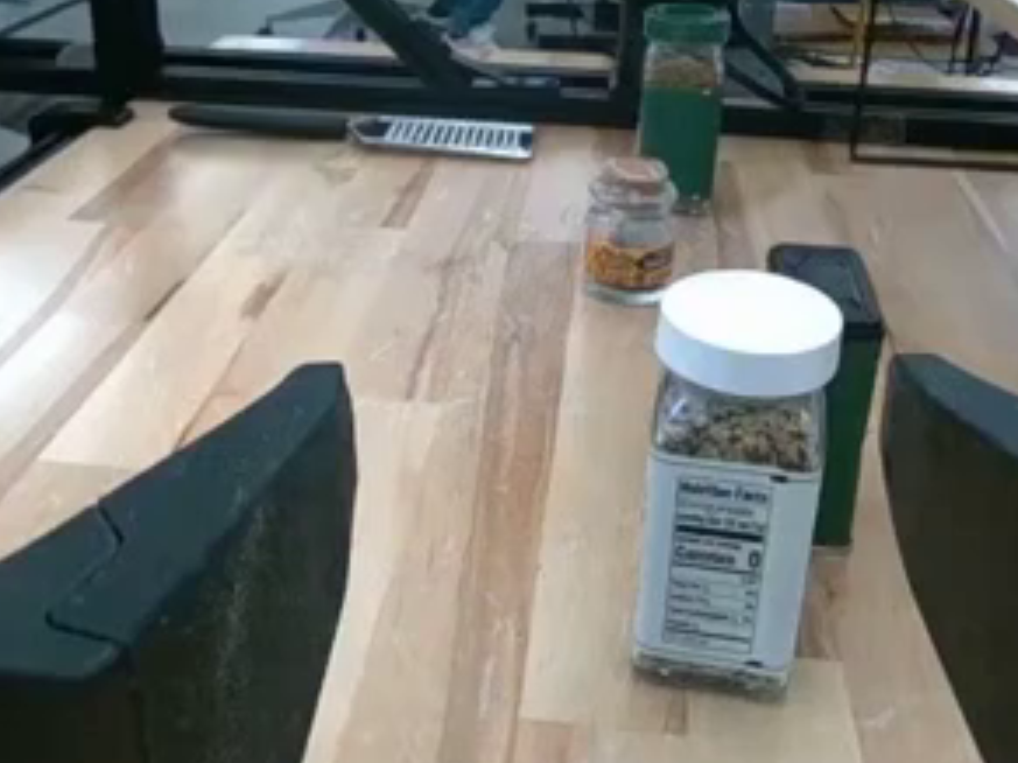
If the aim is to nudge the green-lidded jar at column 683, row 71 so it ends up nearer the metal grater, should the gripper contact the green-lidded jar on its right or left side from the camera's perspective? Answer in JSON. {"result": "right"}
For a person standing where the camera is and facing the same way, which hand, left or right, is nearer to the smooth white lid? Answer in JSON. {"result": "right"}
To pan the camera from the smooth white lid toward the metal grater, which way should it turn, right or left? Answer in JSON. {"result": "left"}
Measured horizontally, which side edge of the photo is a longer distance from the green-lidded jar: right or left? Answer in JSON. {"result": "left"}
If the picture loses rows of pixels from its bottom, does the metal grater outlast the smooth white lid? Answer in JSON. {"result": "yes"}
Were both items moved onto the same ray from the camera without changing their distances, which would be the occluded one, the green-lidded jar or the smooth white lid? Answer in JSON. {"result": "the green-lidded jar"}
